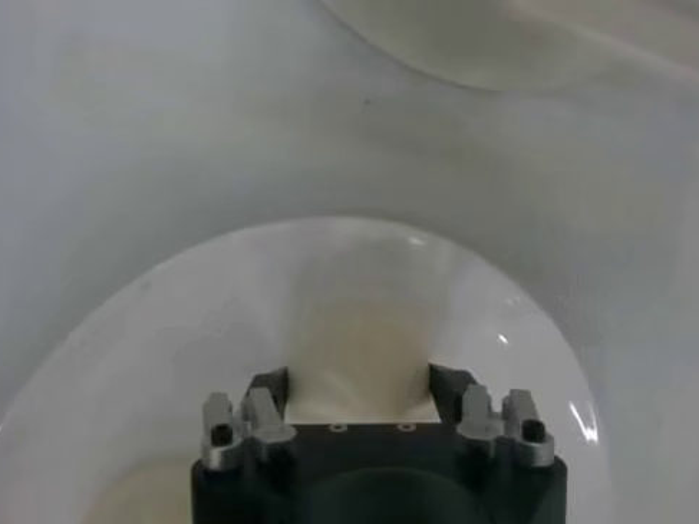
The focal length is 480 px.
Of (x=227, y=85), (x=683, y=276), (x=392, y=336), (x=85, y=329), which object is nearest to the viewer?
(x=85, y=329)

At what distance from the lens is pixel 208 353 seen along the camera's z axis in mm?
221

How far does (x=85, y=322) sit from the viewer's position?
19.9cm

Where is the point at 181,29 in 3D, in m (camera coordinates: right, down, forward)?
(-0.080, -0.111, 0.225)

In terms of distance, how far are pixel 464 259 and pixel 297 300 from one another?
0.085 m

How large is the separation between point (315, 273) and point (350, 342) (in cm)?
5.0

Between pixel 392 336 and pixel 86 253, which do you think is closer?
pixel 86 253

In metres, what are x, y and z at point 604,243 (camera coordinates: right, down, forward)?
(0.157, -0.011, 0.294)

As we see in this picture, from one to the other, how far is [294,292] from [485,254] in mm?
114

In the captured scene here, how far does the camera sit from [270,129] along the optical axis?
0.237m

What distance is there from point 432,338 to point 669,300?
6.80 inches

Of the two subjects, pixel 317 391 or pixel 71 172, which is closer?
pixel 71 172

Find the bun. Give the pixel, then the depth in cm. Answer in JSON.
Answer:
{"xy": [358, 343], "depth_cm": 25.4}

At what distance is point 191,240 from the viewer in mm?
229

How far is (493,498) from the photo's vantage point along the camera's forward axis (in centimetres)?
13.2

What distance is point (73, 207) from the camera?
0.705 ft

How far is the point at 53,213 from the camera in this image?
0.698ft

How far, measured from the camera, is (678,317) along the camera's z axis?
12.24 inches
